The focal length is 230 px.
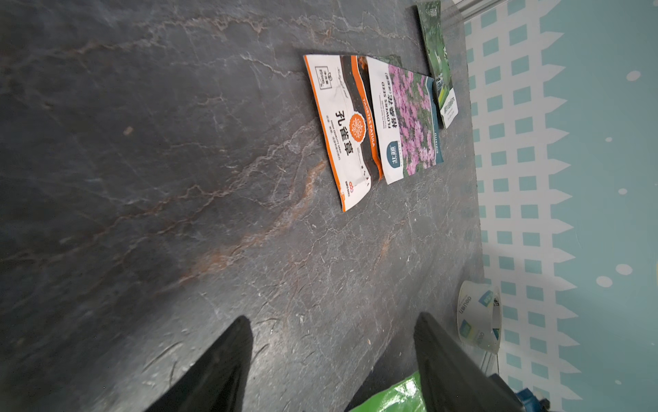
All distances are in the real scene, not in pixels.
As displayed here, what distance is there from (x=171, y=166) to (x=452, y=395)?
0.134 m

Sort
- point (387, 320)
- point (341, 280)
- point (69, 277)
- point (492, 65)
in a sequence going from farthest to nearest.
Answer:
point (492, 65) → point (387, 320) → point (341, 280) → point (69, 277)

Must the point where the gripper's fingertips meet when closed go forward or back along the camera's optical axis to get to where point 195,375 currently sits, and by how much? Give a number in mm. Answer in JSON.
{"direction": "back", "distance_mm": 31}

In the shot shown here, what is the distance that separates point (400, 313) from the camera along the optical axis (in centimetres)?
25.2

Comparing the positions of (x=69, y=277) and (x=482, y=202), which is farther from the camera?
(x=482, y=202)

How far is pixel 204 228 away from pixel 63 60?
7.6 cm

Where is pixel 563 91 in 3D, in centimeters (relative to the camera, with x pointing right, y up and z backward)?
(46.5, 20.4, -46.0)

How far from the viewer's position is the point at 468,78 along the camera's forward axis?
0.521 metres

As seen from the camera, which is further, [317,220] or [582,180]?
[582,180]

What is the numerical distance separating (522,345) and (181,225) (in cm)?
78.4

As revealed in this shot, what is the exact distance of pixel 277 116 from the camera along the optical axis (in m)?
0.149

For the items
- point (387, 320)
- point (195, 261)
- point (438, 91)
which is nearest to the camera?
point (195, 261)

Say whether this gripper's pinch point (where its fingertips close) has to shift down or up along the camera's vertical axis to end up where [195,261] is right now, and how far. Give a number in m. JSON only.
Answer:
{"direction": "up", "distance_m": 0.023}

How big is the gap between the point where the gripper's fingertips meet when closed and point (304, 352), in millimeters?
79

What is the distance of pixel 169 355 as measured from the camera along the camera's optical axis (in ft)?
0.335

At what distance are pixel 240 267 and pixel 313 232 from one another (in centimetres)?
5.5

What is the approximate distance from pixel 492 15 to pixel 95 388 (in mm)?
777

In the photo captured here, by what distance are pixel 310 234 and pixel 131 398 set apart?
111 millimetres

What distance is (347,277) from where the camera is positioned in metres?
0.192

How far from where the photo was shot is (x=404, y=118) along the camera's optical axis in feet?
0.851

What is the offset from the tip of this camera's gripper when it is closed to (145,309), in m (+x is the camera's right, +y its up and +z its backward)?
(-0.079, 0.007, -0.001)

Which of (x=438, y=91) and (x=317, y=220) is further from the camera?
(x=438, y=91)

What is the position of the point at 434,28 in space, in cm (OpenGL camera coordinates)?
(16.1, 25.4, -36.3)

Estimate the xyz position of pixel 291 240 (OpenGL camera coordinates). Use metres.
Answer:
(-0.027, -0.025, -0.153)

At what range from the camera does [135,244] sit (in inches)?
3.74

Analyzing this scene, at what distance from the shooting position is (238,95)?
13.0 cm

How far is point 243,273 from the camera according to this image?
0.421 ft
